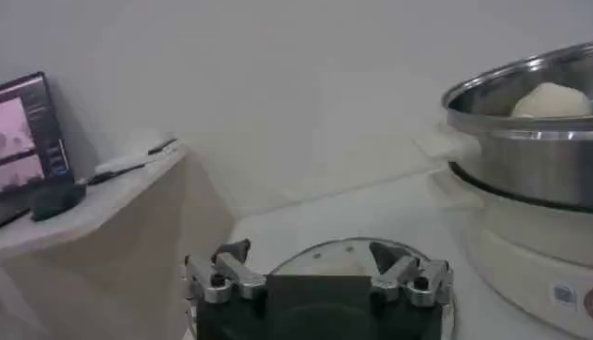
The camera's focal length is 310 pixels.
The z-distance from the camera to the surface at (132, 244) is 32 in.
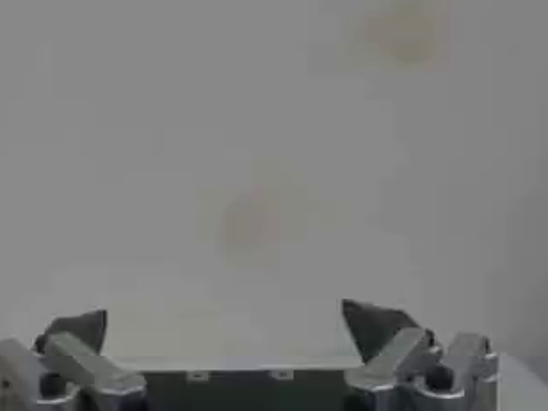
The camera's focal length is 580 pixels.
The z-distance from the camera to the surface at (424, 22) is 22 in.
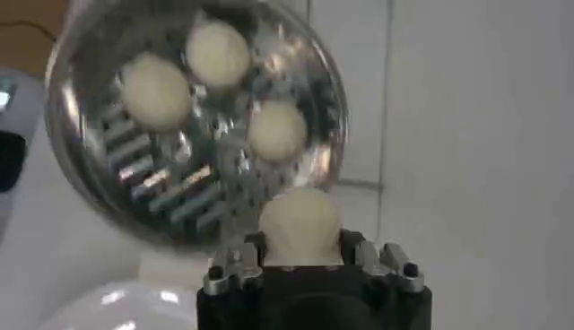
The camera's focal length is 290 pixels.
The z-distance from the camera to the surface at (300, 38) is 14 in.
